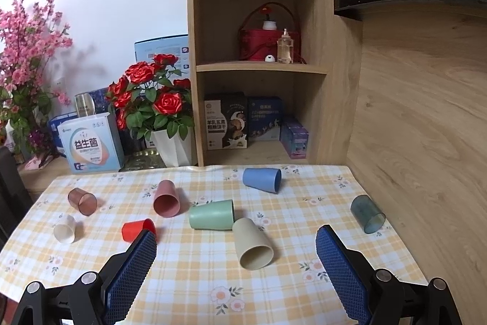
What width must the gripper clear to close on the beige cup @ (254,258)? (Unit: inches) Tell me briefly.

3 in

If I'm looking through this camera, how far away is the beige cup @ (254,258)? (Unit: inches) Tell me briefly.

Roughly 17 in.

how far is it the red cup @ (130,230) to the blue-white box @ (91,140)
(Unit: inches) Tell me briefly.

Somewhere around 21 in.

